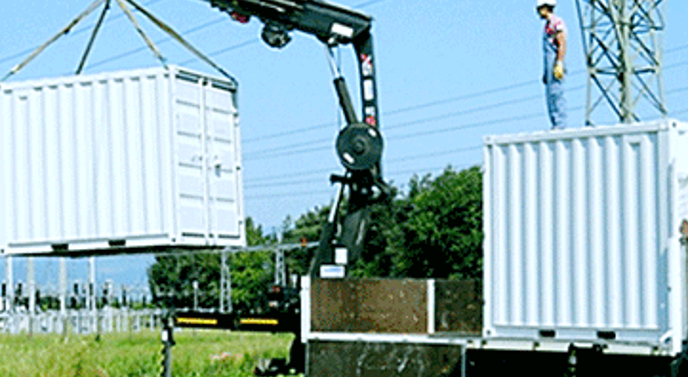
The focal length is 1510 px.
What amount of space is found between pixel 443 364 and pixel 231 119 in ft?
12.3

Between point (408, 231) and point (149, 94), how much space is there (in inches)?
1111

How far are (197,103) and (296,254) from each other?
168 feet

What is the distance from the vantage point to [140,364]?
3017 centimetres

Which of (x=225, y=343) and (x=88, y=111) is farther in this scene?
(x=225, y=343)

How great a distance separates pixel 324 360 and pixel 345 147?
2.85 m

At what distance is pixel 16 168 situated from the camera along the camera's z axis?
1720 cm

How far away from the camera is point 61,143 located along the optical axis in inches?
671

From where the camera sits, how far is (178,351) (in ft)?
122

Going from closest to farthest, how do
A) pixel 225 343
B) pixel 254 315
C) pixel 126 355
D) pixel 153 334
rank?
pixel 254 315, pixel 126 355, pixel 225 343, pixel 153 334

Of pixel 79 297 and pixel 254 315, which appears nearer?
pixel 254 315

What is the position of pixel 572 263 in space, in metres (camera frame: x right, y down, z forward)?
(2.32, 0.77, 15.67)

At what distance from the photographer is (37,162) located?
56.3 ft

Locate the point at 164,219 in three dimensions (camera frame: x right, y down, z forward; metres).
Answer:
(-1.96, 0.35, 16.37)

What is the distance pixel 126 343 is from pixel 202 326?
22866 millimetres

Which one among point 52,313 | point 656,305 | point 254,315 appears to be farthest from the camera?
point 52,313

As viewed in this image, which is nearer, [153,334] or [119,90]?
[119,90]

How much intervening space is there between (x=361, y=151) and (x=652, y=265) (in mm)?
4689

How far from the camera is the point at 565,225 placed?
622 inches

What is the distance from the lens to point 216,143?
17.1 m

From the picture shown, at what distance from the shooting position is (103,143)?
54.9 ft

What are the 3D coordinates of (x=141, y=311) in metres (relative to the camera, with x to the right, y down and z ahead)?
(-8.99, 5.49, 66.68)

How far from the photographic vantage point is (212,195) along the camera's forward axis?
17.0 m
